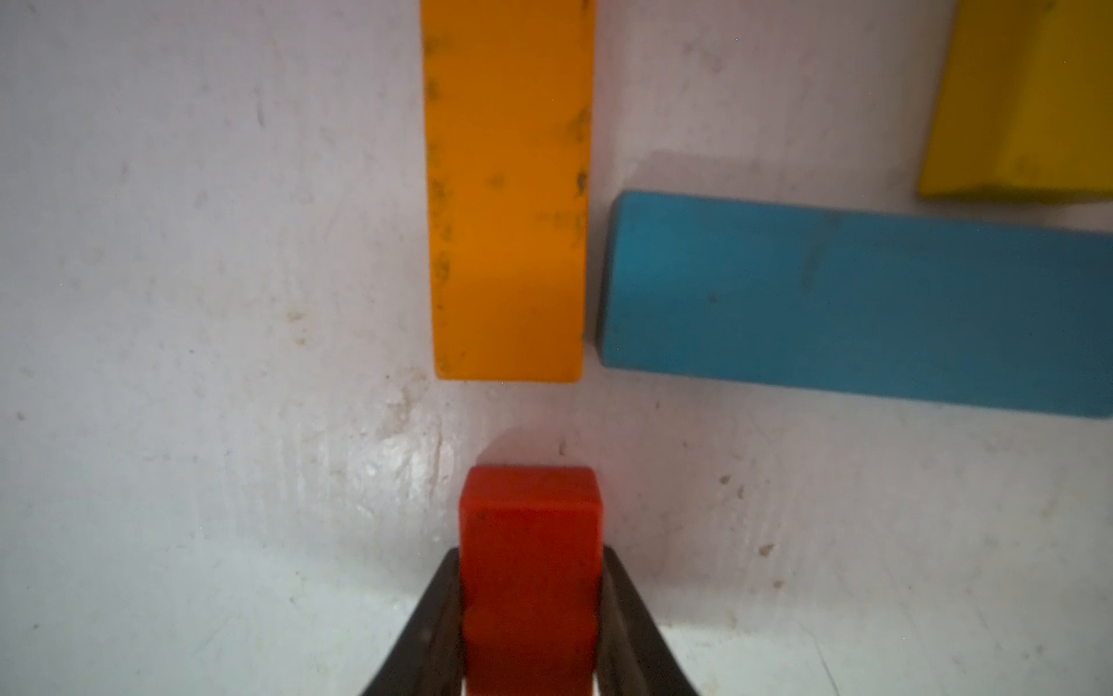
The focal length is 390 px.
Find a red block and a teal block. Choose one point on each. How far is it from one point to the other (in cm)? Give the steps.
Red block: at (531, 511), depth ≈ 7.9 cm
Teal block: at (864, 303), depth ≈ 6.9 cm
Gap in the image plane ≈ 7.0 cm
Depth gap = 7.9 - 6.9 = 1.0 cm
Distance = √(gap in the image plane² + depth gap²) = √(7.0² + 1.0²) = 7.1 cm
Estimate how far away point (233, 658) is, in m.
0.110
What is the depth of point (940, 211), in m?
0.075
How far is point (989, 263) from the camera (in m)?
0.065
